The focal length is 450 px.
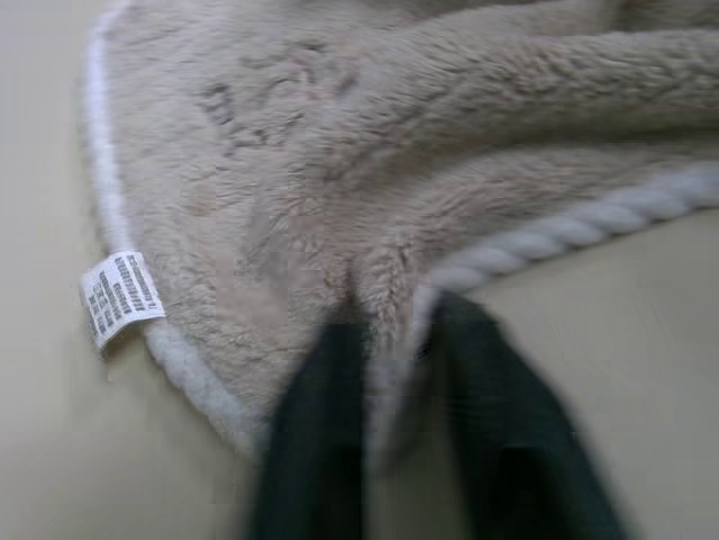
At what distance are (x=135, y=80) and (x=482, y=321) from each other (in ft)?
0.444

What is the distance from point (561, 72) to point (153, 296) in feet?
0.322

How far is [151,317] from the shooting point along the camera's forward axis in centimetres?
9.8

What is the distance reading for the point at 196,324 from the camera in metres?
0.098

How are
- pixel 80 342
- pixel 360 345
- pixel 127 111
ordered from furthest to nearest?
1. pixel 127 111
2. pixel 80 342
3. pixel 360 345

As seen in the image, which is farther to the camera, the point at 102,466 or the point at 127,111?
the point at 127,111

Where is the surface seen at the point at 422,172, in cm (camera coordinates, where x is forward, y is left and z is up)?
(9.4, -1.4, 2.1)

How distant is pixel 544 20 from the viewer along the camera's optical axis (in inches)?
3.52

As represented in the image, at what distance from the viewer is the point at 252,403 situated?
91 mm

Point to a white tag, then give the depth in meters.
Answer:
[123,297], 0.101 meters

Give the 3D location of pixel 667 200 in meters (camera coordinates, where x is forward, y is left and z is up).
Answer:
(0.091, -0.065, 0.015)

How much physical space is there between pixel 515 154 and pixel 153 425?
0.095m

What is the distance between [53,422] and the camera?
0.098m

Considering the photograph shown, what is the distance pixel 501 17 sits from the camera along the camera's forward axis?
0.294 ft

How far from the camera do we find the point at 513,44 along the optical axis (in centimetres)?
8.5

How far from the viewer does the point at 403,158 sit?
9.2cm

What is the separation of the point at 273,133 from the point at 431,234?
0.180ft

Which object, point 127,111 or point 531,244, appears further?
point 127,111
